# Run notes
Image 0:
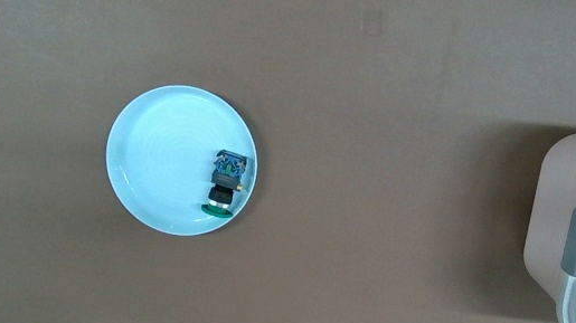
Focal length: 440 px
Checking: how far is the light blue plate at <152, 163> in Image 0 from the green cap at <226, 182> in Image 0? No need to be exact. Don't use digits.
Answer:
Ten centimetres.
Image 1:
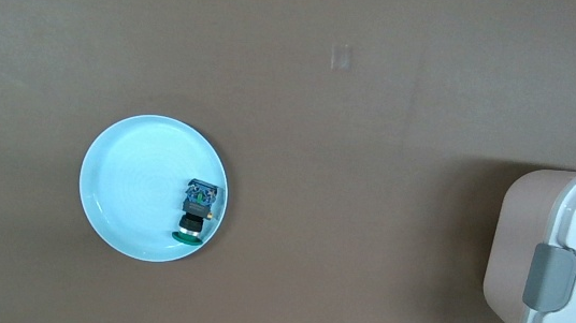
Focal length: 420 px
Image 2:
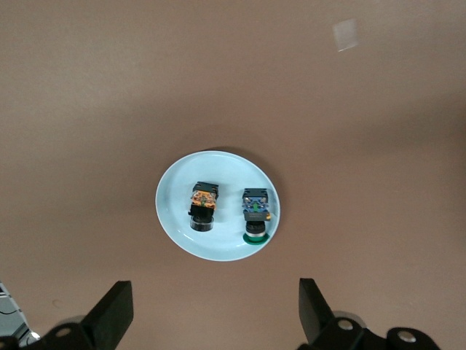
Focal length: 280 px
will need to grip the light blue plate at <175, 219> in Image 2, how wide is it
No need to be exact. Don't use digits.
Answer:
Eighteen centimetres.
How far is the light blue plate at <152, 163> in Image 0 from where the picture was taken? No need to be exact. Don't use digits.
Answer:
Fifty-four centimetres.
